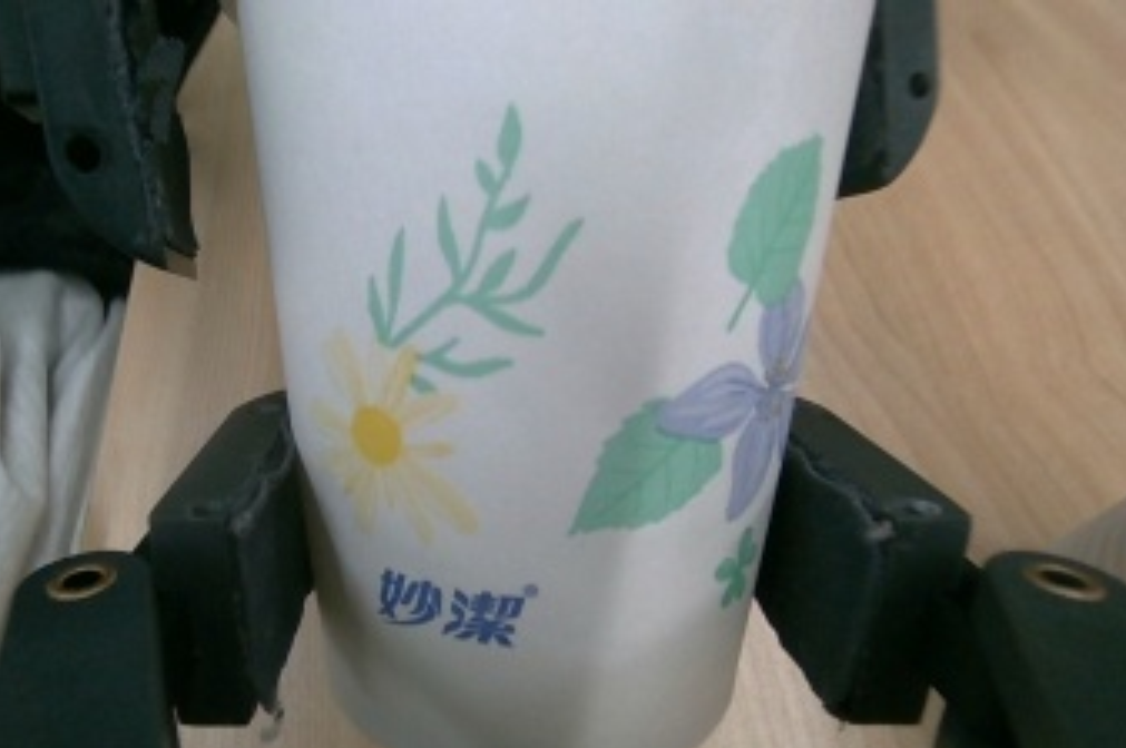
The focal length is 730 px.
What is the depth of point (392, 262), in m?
0.061
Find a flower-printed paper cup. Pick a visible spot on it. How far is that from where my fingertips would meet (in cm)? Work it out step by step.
Where the fingertips would meet: at (520, 442), depth ~ 11.2 cm
Flower-printed paper cup: at (549, 165), depth ~ 5.5 cm
Forward = object depth - fingertip depth = 5.5 - 11.2 = -5.7 cm
Right of the fingertips ~ -0.2 cm
Down from the fingertips ~ -2.4 cm
Distance = sqrt(forward**2 + right**2 + down**2) = sqrt((-5.7)**2 + (-0.2)**2 + (-2.4)**2) = 6.2 cm
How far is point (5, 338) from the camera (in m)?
0.244
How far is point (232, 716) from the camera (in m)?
0.071
